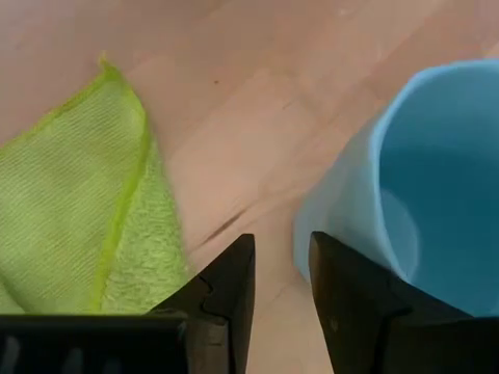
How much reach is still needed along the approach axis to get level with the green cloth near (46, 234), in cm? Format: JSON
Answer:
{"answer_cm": 4.0}
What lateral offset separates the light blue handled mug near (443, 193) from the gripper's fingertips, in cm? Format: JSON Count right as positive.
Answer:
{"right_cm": 8.1}
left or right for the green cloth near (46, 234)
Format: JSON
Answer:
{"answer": "left"}
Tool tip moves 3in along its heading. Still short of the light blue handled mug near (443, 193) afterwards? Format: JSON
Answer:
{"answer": false}
